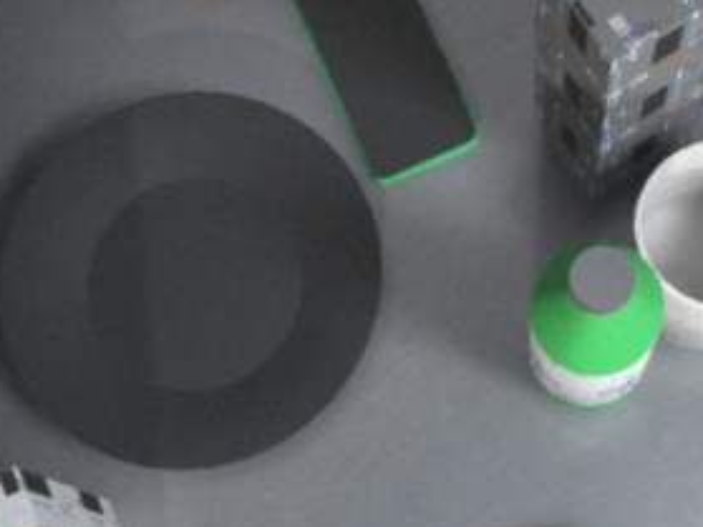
Can you tell how far the box seen at (631, 36) is from the camera (cm)? Roughly is fine. Return JSON.
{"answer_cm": 66}

Would you say the point at (331, 132) is behind the point at (542, 8), depth-wise, from the camera's view? Return JSON.
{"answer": true}

Checking: how far is the point at (197, 326) from the point at (212, 291) (cm)? Roughly is fine. Return JSON.
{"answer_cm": 2}

How far does the camera sit from the phone seen at (384, 61) (cm)? Roughly is fine. Return JSON.
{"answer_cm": 88}

Give me the depth of the point at (570, 356). (Unit: cm) Roughly is fine. Return JSON.
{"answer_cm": 70}

If you measured straight from the phone seen at (384, 61) to the box seen at (631, 36) with a ruler, what would you get (cm)? Roughly is fine. Return JSON.
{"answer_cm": 25}

Estimate the distance from the camera to the point at (197, 326). (Unit: cm) Roughly is fine. Return JSON.
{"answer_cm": 86}

How far away does the point at (230, 157) sit from the point where this was shot (cm)? Roughly is fine. Return JSON.
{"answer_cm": 88}

